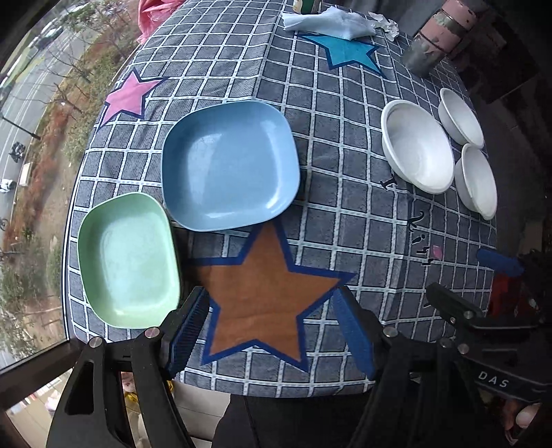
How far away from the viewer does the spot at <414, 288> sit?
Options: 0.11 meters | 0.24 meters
0.24 meters

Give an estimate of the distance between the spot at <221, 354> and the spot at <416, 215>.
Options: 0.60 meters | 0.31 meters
0.31 meters

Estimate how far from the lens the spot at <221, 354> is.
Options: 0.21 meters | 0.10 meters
0.21 meters

